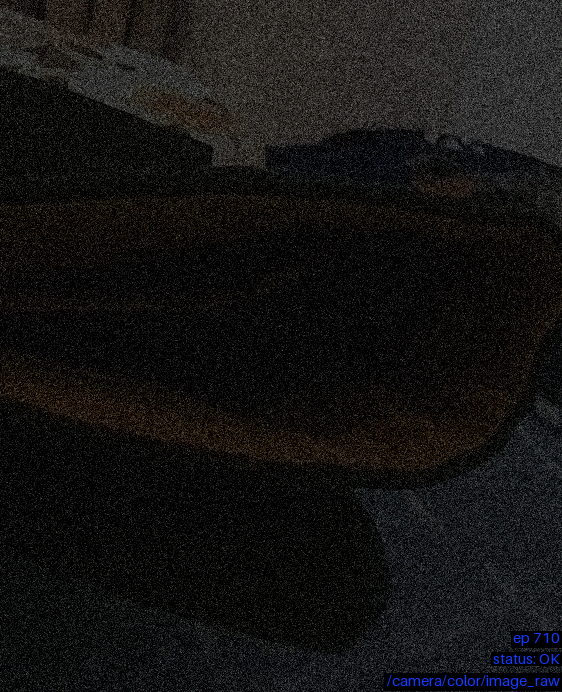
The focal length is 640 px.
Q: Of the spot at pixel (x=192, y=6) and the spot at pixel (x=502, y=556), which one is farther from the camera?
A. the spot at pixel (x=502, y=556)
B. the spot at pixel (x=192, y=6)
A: B. the spot at pixel (x=192, y=6)
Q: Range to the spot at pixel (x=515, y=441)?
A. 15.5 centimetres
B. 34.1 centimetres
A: B. 34.1 centimetres
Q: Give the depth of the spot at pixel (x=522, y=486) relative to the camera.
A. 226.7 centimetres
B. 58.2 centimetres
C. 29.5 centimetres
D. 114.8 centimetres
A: C. 29.5 centimetres
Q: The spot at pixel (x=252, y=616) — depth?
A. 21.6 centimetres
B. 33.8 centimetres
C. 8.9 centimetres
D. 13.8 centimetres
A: C. 8.9 centimetres
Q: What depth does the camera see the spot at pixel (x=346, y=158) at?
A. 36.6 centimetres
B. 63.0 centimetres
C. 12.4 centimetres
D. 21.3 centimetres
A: B. 63.0 centimetres
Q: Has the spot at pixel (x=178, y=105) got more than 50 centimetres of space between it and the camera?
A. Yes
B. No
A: A. Yes
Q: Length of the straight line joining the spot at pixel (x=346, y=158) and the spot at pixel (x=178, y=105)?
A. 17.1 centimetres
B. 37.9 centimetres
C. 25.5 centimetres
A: B. 37.9 centimetres
